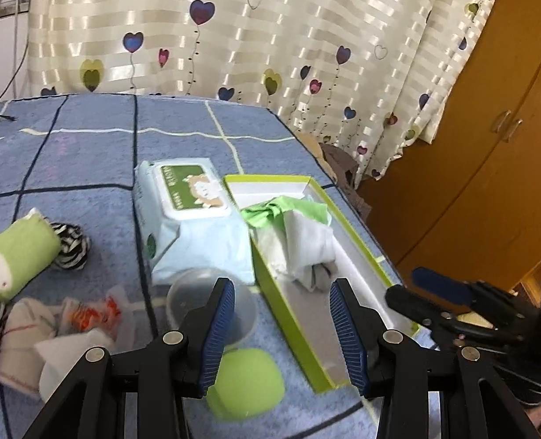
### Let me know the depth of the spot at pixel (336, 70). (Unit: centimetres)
I'd say 76.5 centimetres.

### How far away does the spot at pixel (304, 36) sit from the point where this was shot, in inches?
It's about 22.7 inches away.

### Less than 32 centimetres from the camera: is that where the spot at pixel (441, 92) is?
no

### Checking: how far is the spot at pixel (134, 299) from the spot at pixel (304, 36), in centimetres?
approx 68.4 centimetres

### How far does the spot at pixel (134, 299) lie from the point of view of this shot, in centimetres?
That's 22.2 centimetres.

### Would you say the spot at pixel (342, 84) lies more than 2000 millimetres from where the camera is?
no

